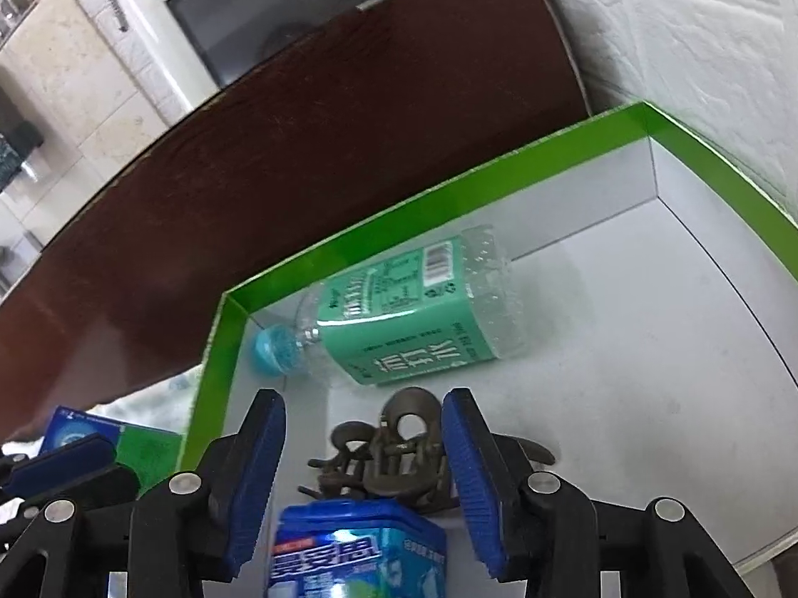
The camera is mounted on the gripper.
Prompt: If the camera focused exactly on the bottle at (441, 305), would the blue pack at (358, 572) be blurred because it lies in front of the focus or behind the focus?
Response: in front of the focus

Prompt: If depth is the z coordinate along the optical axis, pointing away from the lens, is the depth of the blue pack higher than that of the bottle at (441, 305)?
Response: no

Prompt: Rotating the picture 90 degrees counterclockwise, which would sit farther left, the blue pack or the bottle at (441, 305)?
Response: the bottle

